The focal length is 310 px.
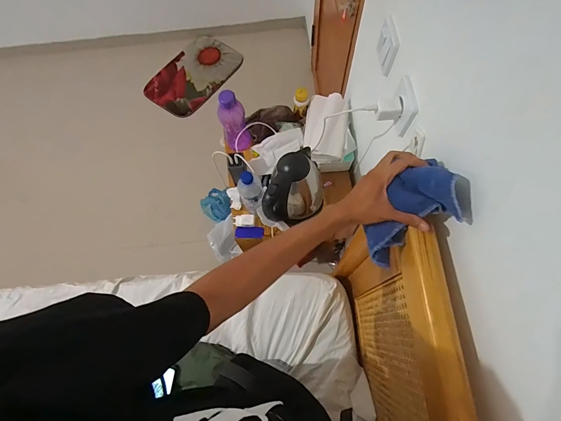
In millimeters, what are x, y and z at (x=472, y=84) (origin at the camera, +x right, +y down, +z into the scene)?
(339, -221, 553)

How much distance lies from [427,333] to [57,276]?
806 mm

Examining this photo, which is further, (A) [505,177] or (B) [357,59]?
(B) [357,59]

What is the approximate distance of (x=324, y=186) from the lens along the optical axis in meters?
1.019

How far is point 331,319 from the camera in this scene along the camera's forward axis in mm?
889

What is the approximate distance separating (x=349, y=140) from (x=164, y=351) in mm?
799

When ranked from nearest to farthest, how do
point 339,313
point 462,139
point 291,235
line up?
point 291,235, point 462,139, point 339,313

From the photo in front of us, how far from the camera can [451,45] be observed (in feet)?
1.854

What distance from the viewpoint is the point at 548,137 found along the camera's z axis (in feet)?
1.570

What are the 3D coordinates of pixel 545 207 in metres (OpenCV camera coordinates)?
(0.392, -0.005, 0.463)

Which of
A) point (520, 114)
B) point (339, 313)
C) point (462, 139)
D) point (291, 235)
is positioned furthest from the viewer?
point (339, 313)

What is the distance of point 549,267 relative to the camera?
43.6 centimetres

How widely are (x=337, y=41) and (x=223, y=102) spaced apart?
953 millimetres

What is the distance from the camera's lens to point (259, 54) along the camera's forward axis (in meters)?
2.010

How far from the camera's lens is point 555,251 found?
0.438 meters

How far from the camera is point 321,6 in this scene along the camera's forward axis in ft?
4.867

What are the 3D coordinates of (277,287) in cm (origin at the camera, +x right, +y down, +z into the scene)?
(-1.0, 23.0, 93.2)

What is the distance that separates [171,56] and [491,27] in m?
2.038

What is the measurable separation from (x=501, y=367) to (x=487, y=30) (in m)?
0.527

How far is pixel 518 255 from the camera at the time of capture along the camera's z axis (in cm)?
46.9

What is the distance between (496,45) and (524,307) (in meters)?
0.420

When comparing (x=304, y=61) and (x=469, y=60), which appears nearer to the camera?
(x=469, y=60)

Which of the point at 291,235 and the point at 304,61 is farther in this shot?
the point at 304,61
